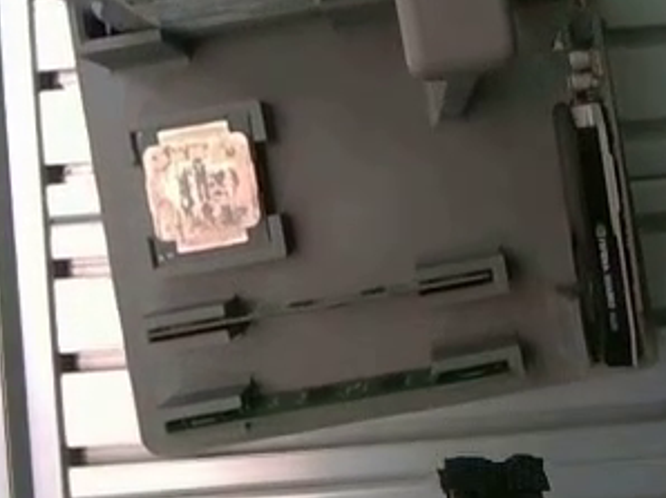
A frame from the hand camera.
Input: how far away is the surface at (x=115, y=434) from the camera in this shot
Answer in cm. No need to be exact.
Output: 39 cm
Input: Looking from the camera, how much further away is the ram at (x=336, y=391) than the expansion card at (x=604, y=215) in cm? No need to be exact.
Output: 9 cm
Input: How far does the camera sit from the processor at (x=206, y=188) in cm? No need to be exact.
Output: 36 cm
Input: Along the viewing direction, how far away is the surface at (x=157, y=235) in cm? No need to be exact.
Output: 36 cm
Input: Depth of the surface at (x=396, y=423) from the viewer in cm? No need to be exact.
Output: 38 cm
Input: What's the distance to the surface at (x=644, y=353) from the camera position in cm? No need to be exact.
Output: 33 cm
